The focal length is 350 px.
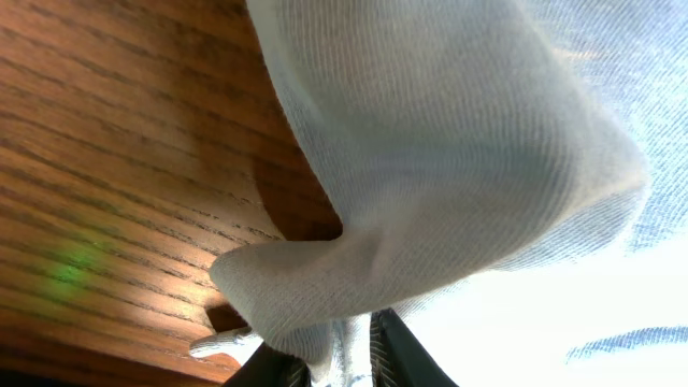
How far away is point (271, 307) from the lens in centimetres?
7.0

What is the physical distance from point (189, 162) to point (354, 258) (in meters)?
0.038

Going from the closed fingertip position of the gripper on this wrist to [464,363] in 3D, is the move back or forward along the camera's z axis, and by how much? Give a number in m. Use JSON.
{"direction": "forward", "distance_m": 0.020}

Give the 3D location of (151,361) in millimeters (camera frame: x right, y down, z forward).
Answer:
(-59, 51, 106)

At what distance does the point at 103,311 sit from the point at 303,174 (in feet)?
0.227

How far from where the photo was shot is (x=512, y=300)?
3.66 inches

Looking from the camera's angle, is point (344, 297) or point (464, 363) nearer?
point (344, 297)

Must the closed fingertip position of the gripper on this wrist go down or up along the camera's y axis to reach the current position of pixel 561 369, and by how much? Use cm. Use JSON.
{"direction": "down", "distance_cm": 2.7}

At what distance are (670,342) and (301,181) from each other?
12.8 cm

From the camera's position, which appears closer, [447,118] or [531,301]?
[447,118]

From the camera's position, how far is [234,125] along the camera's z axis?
0.214 ft

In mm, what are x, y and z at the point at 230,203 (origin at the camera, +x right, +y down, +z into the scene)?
(-25, 2, 75)

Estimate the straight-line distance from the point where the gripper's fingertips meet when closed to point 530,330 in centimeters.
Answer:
5.8

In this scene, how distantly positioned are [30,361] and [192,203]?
0.083 metres

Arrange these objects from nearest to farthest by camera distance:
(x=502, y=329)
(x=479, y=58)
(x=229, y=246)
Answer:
(x=479, y=58)
(x=229, y=246)
(x=502, y=329)

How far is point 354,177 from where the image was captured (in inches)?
2.79

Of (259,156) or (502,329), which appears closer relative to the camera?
(259,156)

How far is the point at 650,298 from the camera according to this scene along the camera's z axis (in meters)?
0.097

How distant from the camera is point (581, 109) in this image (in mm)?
62

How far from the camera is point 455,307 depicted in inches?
3.69

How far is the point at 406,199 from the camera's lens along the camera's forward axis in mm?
69

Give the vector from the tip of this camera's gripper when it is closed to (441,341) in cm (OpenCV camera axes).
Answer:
(3.0, 1.1, 1.0)

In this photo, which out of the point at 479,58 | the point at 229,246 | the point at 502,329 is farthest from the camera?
the point at 502,329

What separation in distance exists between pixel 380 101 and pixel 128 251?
0.220ft

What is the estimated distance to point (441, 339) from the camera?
0.104 metres

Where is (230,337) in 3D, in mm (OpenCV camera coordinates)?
(-32, 40, 98)

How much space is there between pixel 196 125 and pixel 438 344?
0.091 meters
